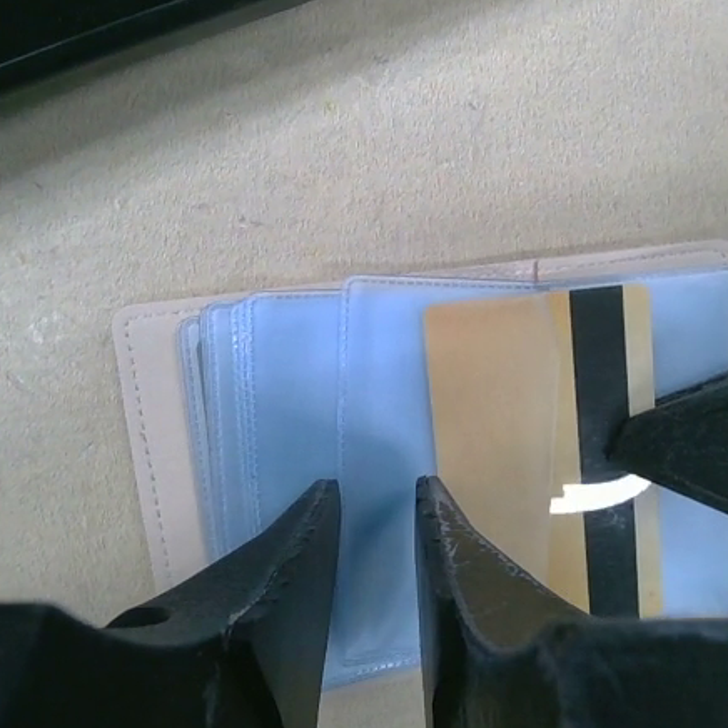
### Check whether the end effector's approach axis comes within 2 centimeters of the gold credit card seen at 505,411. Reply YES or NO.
NO.

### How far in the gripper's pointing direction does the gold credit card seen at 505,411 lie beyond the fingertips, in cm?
2.0 centimeters.

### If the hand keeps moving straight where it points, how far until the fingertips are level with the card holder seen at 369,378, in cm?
2.2 centimeters.

